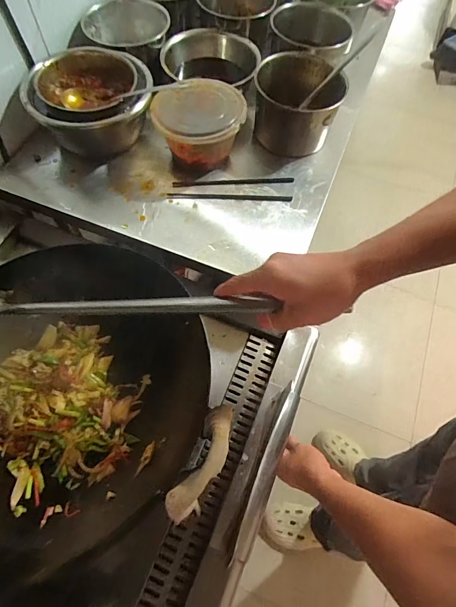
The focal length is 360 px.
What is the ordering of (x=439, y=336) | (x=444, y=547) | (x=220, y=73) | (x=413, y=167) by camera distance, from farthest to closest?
(x=413, y=167) > (x=439, y=336) > (x=220, y=73) > (x=444, y=547)

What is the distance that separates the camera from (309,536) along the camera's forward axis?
43.14 inches

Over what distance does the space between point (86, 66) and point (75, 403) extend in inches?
24.42

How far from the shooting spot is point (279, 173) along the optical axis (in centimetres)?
72.4

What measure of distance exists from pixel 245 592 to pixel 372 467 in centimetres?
52.2

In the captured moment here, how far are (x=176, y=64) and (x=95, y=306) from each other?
64.5cm

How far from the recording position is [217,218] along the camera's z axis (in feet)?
2.22

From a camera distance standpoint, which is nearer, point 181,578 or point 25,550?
point 25,550

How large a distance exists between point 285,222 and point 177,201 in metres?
0.21

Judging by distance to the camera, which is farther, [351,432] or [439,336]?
[439,336]

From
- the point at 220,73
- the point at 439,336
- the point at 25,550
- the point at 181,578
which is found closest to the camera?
the point at 25,550

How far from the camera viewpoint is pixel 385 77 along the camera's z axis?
2255mm

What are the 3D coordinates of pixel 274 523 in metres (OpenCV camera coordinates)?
(0.143, 0.684, 1.130)

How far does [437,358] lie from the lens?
141.3 centimetres

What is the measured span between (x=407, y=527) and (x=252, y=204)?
21.32 inches

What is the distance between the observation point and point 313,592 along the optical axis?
3.542ft

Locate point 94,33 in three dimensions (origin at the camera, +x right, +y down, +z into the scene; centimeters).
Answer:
(-28.6, -58.0, 78.1)

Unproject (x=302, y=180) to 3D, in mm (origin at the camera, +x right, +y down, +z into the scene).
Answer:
(148, -245, 726)

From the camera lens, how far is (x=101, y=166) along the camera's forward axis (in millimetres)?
691

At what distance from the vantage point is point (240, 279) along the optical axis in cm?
38.2

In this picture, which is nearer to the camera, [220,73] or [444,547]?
[444,547]

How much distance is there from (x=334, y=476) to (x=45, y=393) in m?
0.46

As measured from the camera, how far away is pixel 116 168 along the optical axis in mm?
713
